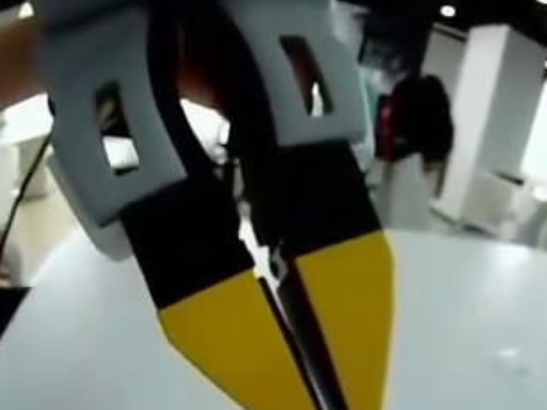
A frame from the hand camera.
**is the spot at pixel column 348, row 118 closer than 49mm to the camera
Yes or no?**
No.

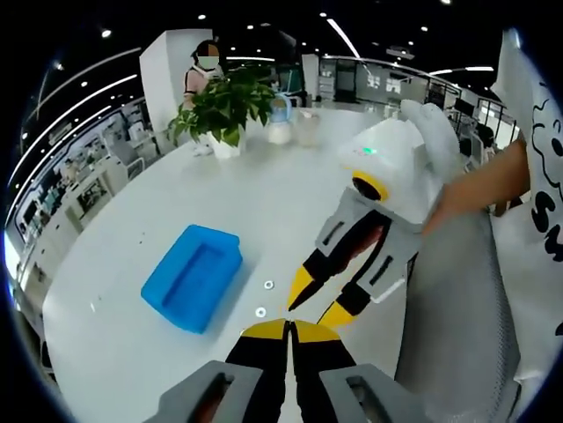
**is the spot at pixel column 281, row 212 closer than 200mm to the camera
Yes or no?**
No.

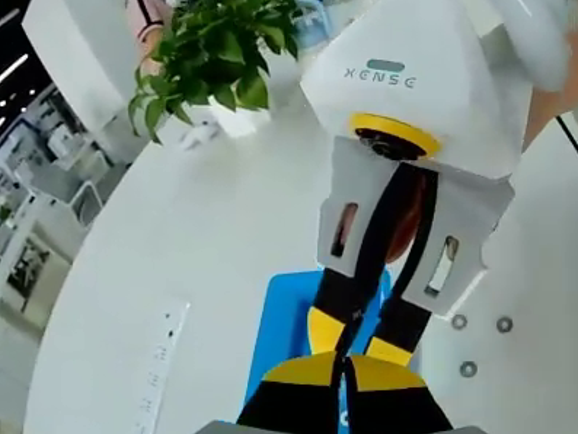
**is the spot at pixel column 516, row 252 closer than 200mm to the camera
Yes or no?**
No.

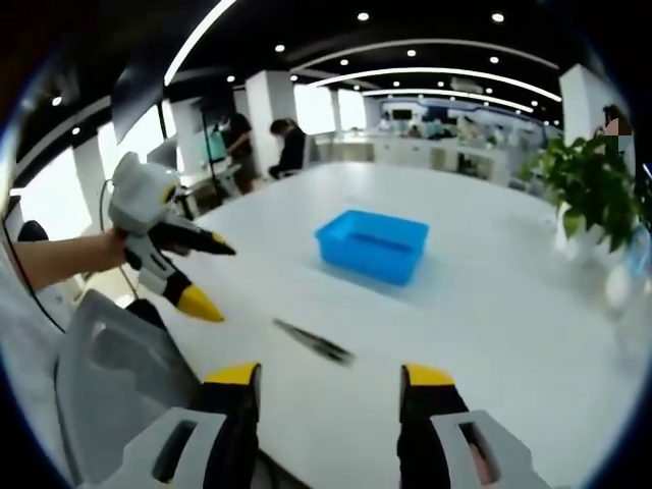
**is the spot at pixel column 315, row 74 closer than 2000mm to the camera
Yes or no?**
No.

